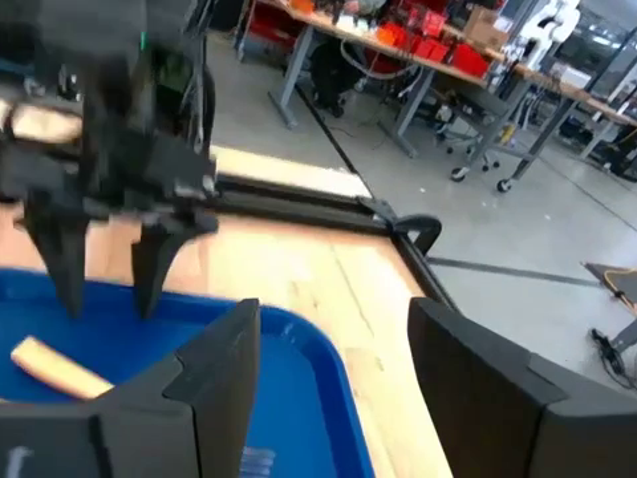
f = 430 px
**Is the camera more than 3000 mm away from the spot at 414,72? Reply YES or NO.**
YES

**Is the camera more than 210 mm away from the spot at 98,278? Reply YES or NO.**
YES

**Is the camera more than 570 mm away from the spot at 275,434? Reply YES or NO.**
NO

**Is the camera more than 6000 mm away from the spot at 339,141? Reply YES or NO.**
NO

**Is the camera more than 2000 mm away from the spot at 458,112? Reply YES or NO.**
YES

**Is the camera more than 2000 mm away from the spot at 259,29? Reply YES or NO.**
YES

